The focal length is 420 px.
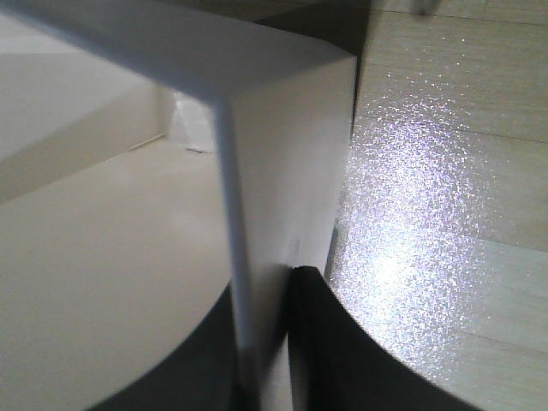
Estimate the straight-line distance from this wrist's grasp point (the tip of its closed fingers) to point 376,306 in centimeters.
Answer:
53.0

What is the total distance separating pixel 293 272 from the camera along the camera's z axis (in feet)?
0.360

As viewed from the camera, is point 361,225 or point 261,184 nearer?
point 261,184

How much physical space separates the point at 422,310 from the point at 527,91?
315mm

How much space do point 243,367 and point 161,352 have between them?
7.46 inches

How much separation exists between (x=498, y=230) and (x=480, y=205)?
0.131 feet

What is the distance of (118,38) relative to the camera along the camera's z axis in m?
0.061

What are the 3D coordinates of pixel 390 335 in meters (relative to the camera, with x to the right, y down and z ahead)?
(0.160, 0.207, 0.612)

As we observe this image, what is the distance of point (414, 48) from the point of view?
55.8cm

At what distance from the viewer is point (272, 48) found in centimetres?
11.2

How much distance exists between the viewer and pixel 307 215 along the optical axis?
0.128 metres

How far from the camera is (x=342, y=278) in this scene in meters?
0.620

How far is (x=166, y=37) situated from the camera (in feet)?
0.248

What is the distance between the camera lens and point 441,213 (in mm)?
576

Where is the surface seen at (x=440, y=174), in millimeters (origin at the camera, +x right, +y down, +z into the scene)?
(217, -21, 570)

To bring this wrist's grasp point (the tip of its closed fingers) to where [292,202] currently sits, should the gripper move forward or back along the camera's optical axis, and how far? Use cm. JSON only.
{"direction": "back", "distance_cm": 2.1}

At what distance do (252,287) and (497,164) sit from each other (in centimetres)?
54.0

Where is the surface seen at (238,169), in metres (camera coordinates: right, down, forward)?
(-0.005, -0.003, 0.059)

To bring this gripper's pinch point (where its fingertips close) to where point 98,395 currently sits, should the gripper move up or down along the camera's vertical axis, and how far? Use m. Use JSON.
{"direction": "down", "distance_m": 0.049}

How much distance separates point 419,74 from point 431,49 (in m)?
0.034

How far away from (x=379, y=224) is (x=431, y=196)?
0.079 meters

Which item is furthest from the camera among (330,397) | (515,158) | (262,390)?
(515,158)

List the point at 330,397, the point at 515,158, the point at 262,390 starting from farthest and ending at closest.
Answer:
the point at 515,158 → the point at 262,390 → the point at 330,397

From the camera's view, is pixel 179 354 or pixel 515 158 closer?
pixel 179 354

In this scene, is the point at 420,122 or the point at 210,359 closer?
the point at 210,359

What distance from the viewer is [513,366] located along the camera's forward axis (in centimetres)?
57.3

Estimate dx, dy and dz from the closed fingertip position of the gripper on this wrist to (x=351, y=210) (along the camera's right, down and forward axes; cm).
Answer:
(10.5, -0.2, 48.5)
